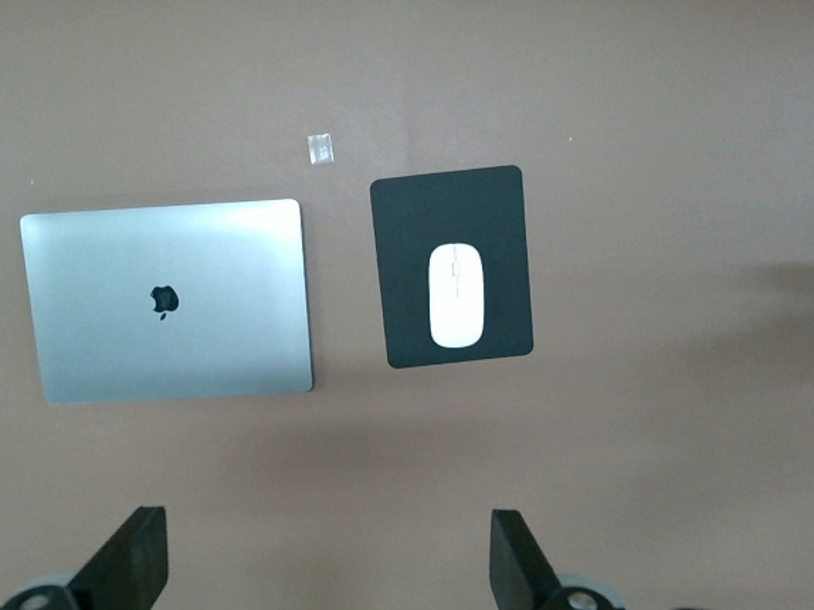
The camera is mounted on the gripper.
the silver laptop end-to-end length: 30.3 centimetres
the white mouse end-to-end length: 11.3 centimetres
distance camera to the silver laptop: 59.5 centimetres
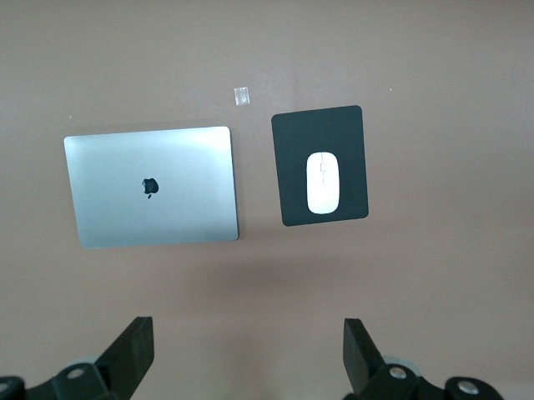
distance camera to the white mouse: 58.8 centimetres
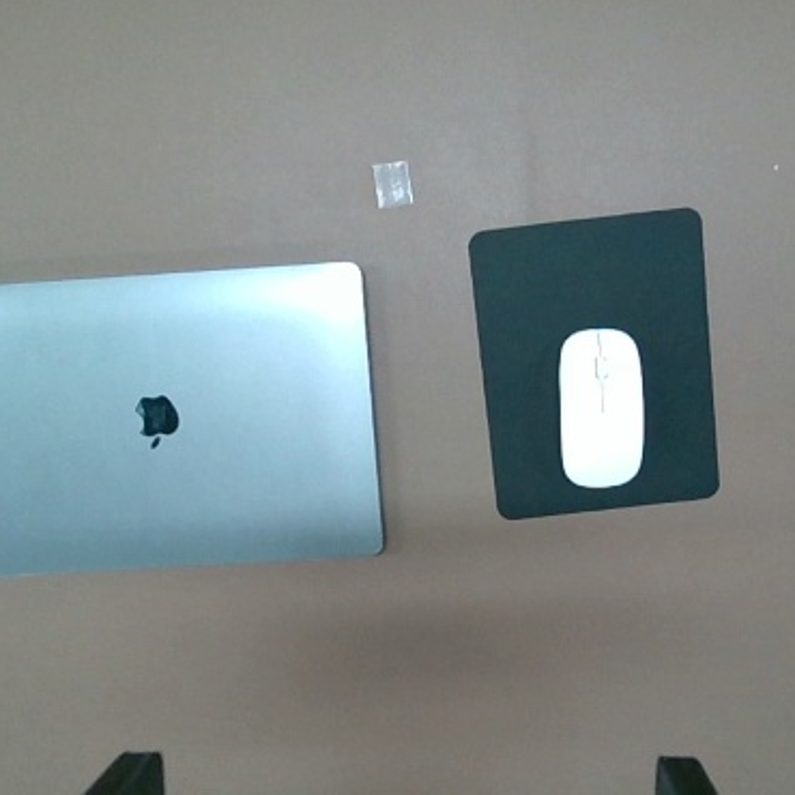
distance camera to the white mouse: 58.8 centimetres
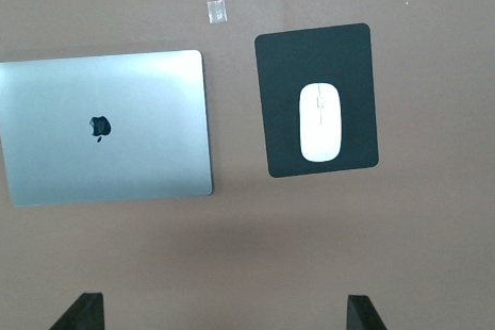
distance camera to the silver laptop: 59.2 centimetres
